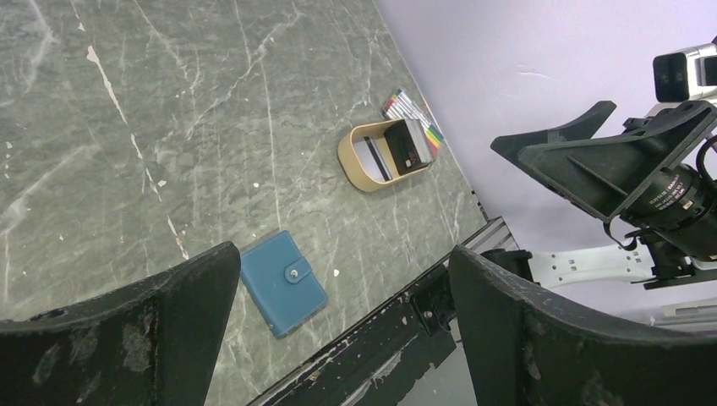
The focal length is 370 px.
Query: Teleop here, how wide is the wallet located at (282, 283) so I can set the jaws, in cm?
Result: 8.0
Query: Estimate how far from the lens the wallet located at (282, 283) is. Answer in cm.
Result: 43.2
